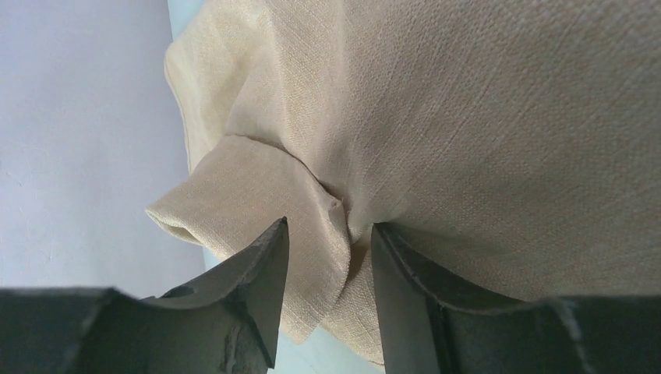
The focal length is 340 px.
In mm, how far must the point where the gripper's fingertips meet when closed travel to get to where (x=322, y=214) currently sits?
12

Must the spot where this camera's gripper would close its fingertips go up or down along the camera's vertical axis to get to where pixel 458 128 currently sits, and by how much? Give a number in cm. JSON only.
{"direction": "up", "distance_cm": 3.5}

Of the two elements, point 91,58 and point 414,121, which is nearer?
point 414,121

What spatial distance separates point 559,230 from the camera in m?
0.090

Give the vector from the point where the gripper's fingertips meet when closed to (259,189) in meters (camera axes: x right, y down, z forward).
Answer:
(-0.039, -0.015, 0.035)

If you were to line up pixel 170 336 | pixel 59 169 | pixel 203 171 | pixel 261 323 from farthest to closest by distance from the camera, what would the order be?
1. pixel 59 169
2. pixel 203 171
3. pixel 261 323
4. pixel 170 336

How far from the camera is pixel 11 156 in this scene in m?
0.448

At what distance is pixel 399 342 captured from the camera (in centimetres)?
9.0

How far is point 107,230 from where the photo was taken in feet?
1.730

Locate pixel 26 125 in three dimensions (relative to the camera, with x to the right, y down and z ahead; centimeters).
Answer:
(-41.5, -8.4, 44.9)

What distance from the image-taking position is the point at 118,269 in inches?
21.59

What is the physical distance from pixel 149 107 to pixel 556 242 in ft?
1.883

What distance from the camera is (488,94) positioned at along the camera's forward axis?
0.095 m

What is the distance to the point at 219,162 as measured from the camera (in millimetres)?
206

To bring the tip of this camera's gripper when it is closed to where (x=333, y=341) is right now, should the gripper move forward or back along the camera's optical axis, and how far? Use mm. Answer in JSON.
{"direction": "forward", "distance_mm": 57}

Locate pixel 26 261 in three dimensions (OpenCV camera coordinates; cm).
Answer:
(-44.2, 10.7, 48.0)

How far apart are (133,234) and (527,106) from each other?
0.607 meters

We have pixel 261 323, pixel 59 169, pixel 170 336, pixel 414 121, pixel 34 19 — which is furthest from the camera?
pixel 59 169

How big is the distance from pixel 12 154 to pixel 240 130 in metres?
0.427

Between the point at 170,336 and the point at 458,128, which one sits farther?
the point at 458,128

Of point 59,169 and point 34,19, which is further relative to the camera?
point 59,169

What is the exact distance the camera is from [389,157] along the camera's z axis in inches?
4.91

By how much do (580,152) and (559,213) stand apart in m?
0.018

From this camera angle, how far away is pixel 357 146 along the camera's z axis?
0.135m

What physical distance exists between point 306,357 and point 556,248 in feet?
0.677

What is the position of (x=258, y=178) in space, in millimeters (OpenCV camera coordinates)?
(-42, -5, 189)

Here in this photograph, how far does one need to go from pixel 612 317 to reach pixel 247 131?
0.216 meters
